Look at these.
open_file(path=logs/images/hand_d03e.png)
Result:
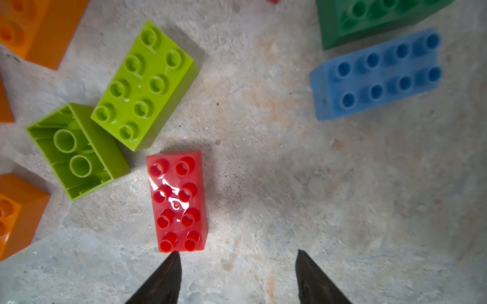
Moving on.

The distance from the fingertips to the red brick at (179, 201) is 4.8 centimetres.
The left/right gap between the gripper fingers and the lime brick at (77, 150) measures 10.1 centimetres to the left.
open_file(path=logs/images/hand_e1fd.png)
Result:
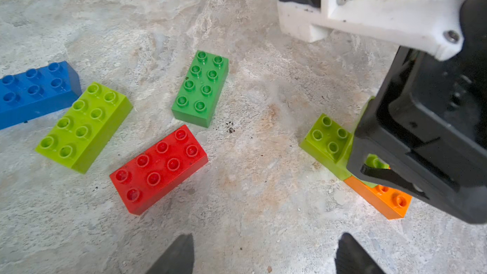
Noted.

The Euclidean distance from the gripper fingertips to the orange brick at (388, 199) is 12.9 centimetres.
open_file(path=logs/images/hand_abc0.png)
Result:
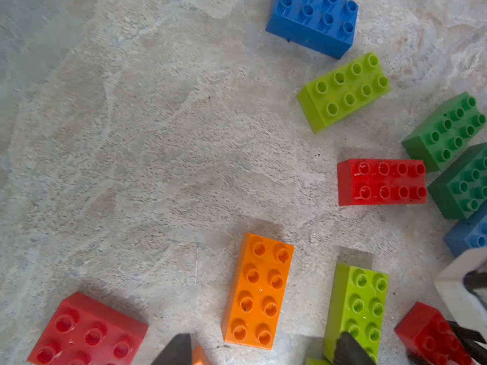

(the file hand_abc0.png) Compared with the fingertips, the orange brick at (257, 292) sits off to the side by 0.3 centimetres to the left.
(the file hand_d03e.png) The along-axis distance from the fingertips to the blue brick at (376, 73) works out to 5.0 centimetres.
